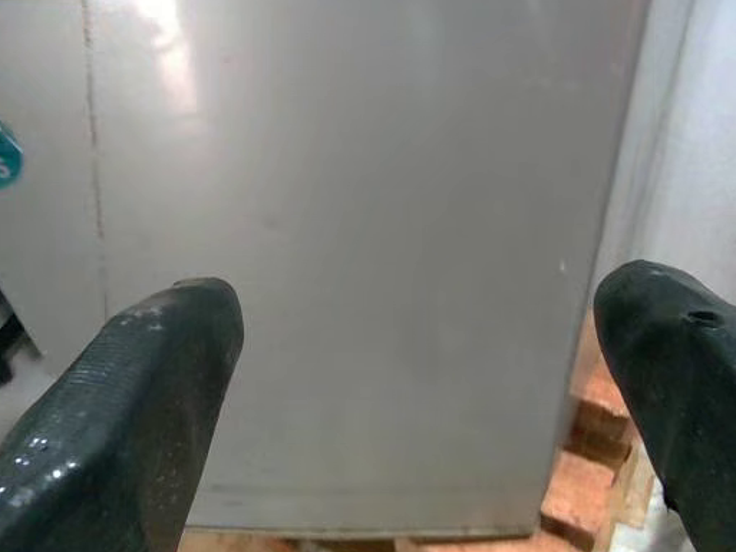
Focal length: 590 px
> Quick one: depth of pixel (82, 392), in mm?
roughly 64 millimeters
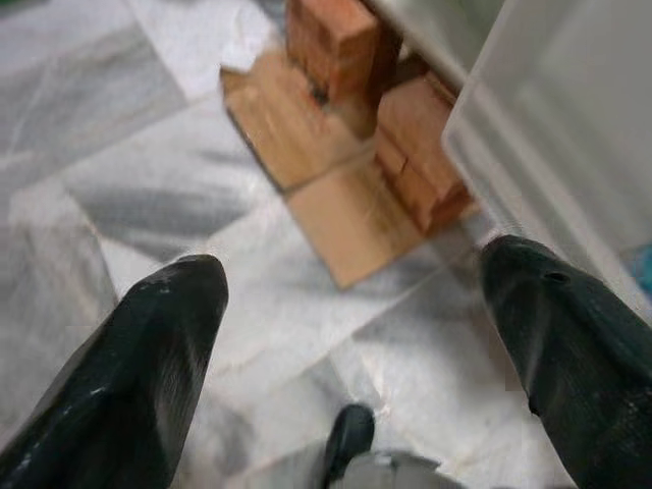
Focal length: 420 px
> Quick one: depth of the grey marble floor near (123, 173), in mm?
roughly 886 millimeters
